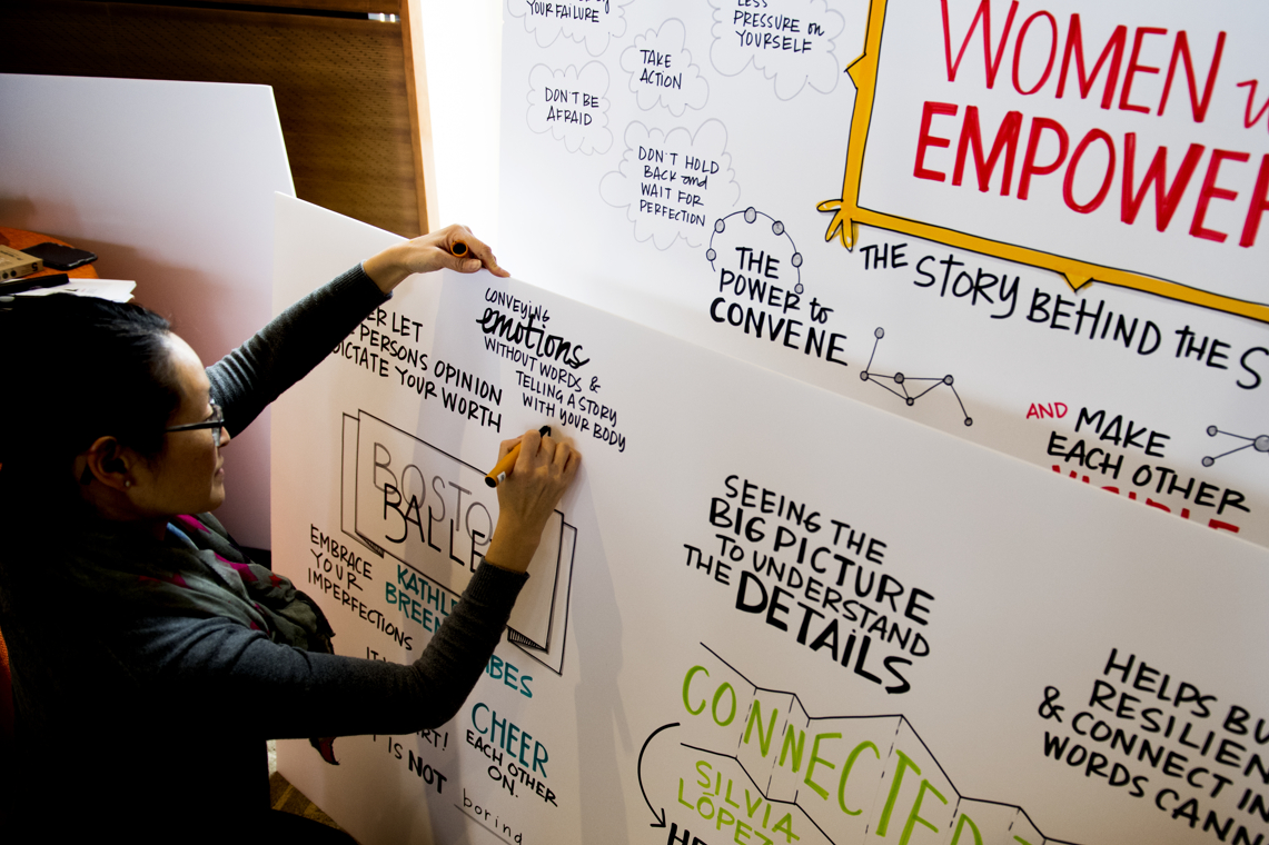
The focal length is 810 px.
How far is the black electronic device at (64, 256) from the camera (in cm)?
204.5
